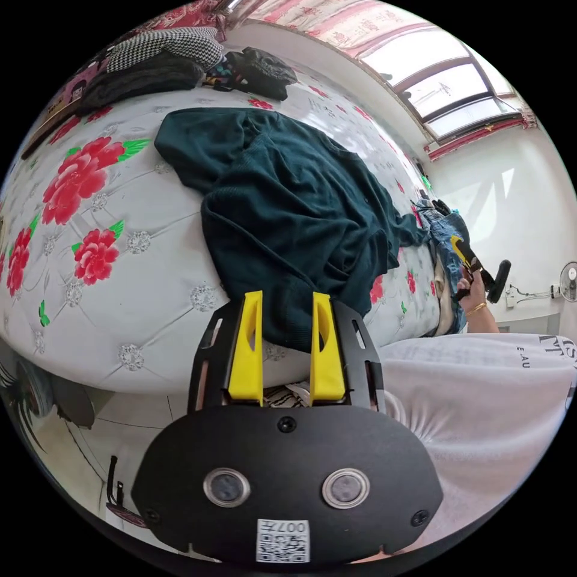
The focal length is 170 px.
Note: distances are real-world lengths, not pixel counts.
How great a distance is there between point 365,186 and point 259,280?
15.57 inches

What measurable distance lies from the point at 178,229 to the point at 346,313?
0.674 feet

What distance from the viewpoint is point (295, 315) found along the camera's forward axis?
0.659 ft

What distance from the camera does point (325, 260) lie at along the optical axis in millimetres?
254

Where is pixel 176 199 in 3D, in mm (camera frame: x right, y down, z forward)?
(-149, -123, 171)

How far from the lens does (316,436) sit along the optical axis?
0.04 meters

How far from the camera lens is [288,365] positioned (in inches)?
8.47

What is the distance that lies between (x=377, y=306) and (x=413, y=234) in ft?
1.25

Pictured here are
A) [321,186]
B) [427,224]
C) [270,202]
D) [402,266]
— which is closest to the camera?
[270,202]

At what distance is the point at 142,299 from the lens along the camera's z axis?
13.9cm

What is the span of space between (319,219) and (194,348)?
0.26m

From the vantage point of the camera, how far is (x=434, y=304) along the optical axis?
22.73 inches

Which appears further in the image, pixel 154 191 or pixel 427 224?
pixel 427 224

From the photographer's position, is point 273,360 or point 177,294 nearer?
point 177,294

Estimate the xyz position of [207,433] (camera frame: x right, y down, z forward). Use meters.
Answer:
(-0.028, 0.047, 0.040)

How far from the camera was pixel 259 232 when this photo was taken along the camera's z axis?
0.21 m

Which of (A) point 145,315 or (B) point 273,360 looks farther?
(B) point 273,360

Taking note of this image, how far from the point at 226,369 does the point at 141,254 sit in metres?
0.18

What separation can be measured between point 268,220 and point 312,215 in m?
0.09

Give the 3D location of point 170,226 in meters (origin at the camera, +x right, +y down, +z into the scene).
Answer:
(-0.146, -0.081, 0.166)

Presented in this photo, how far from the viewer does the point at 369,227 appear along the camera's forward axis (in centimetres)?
31.8

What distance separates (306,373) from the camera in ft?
0.77

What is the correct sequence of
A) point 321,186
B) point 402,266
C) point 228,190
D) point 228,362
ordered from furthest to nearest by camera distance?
point 402,266, point 321,186, point 228,190, point 228,362
